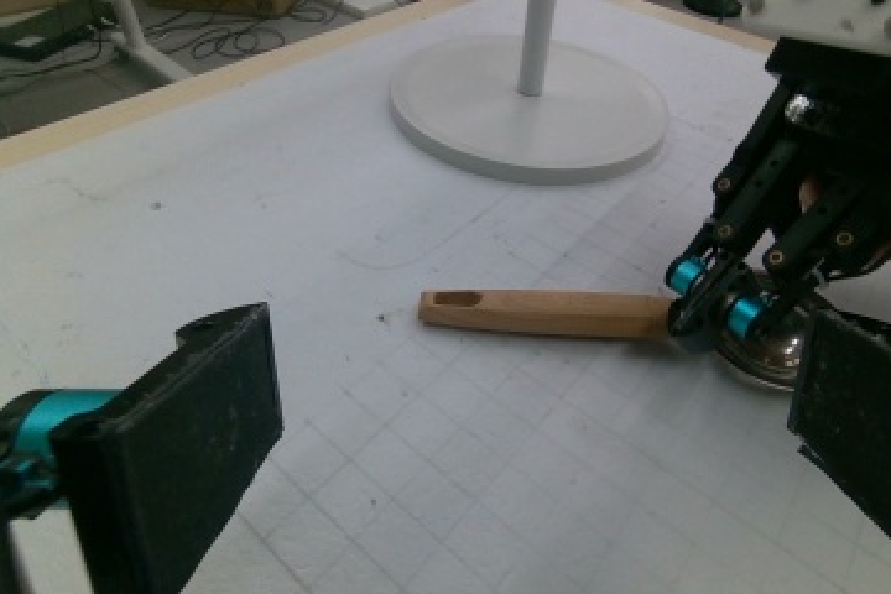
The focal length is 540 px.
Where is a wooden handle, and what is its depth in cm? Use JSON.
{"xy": [525, 313], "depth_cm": 24.8}
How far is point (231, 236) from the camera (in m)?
0.288
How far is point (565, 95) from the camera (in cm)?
40.3
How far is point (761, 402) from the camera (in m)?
0.240
